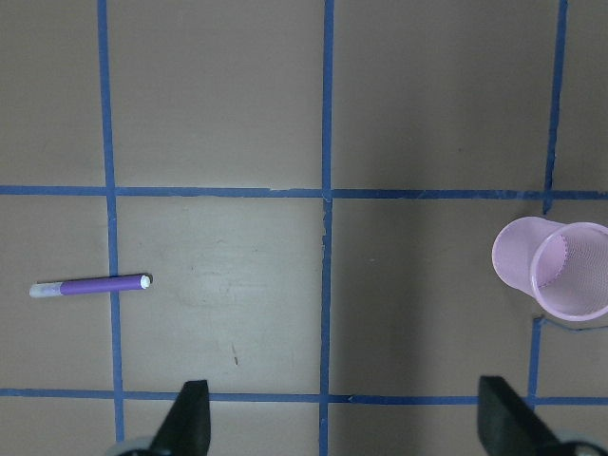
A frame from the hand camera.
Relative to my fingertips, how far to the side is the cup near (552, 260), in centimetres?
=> right: 26.1 cm
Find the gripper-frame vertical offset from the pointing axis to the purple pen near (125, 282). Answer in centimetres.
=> down: 3.6 cm
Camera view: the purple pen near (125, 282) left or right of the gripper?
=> left
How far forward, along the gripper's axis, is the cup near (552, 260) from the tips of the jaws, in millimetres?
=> 327 mm
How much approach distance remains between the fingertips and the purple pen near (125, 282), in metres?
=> 0.326 m
